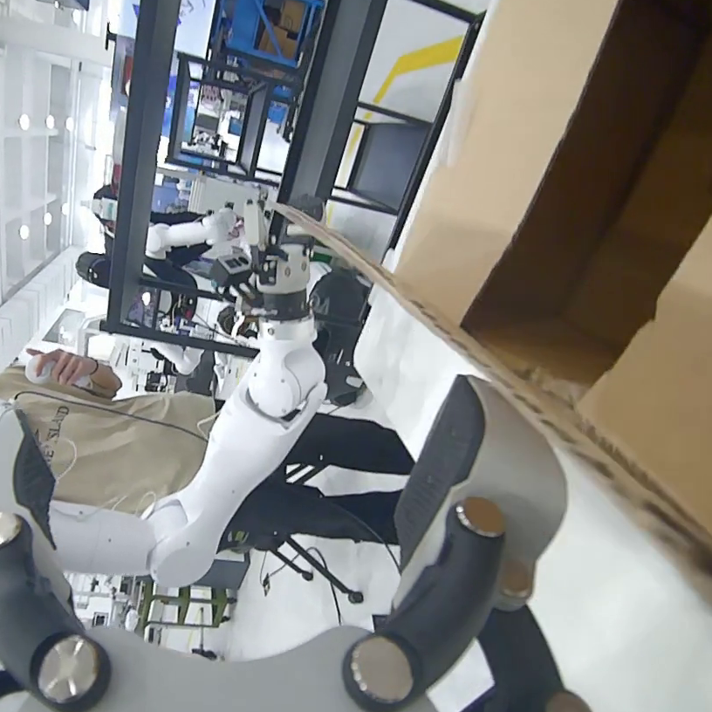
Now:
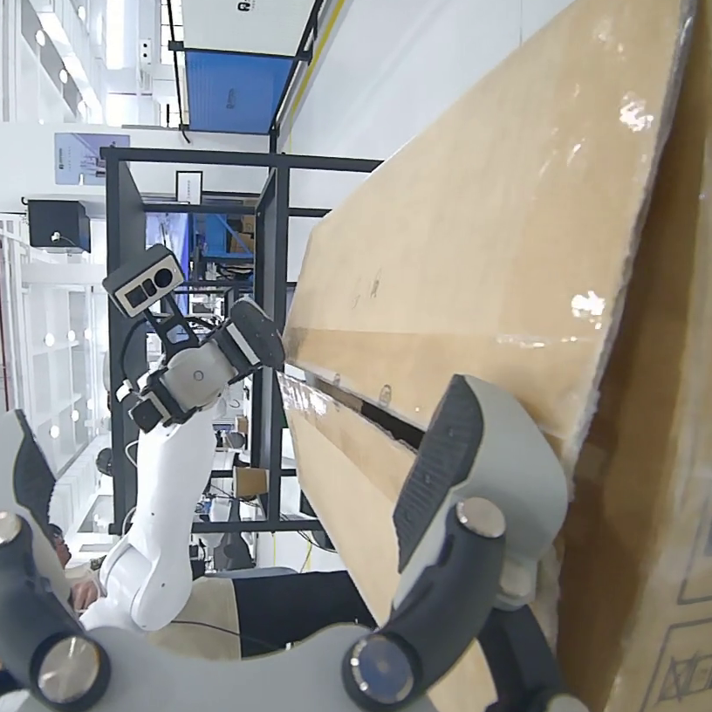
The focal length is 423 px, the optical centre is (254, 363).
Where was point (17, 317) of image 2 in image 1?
out of view
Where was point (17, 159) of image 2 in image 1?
out of view
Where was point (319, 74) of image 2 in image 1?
out of view
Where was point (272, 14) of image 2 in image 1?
out of view
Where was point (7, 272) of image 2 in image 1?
out of view
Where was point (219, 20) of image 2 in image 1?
out of view
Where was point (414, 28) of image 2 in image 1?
out of view
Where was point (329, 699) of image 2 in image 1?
on the gripper
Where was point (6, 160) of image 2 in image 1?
out of view
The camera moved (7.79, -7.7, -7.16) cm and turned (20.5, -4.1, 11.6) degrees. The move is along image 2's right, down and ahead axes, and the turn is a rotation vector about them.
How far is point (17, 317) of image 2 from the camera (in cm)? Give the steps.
Match in image 1: out of view, so can't triangulate
Depth by eye ≈ 467.4 cm
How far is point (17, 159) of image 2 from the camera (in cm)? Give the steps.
Match in image 1: out of view, so can't triangulate
Depth by eye ≈ 328.5 cm
